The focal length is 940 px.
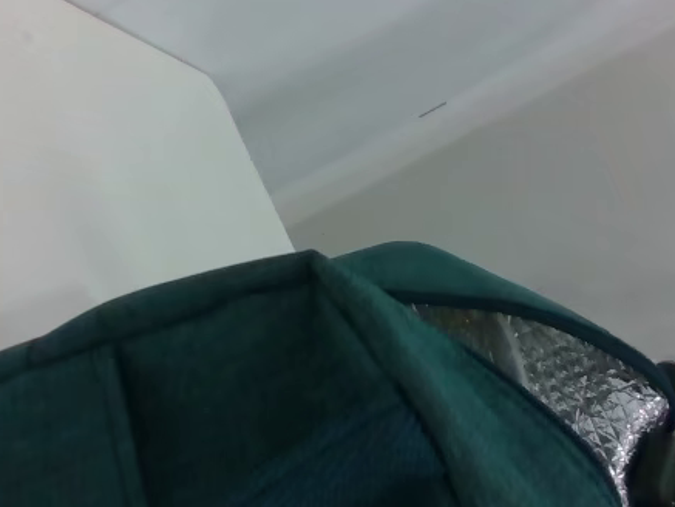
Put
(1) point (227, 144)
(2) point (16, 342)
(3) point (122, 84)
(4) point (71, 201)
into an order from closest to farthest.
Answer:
(2) point (16, 342), (4) point (71, 201), (3) point (122, 84), (1) point (227, 144)

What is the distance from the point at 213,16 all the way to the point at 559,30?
59.3 centimetres

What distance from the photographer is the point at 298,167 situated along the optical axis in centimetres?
124.2

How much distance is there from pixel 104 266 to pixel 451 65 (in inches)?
27.54

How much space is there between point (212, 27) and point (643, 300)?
3.215 ft

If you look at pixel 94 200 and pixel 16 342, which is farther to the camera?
pixel 94 200

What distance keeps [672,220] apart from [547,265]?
0.192 metres

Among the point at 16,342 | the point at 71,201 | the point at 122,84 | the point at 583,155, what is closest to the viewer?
the point at 16,342

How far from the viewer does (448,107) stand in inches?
50.77

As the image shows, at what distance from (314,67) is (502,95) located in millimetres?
521

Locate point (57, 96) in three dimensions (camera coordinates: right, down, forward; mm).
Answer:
(-155, -87, 522)

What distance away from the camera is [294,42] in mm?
823

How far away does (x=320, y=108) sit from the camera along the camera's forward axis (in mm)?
1039

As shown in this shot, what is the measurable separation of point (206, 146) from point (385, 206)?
83.0cm

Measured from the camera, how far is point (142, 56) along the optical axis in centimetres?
67.5

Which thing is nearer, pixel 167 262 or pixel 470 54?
pixel 167 262

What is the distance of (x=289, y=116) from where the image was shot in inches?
40.00

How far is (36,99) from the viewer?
49.7cm

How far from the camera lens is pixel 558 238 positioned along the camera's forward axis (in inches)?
58.73

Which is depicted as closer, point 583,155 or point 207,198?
point 207,198

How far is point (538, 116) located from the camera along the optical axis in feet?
4.842

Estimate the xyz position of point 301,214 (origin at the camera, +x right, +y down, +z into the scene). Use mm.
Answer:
(-58, -64, 1524)

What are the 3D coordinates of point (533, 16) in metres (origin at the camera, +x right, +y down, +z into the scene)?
(0.213, -0.259, 1.058)
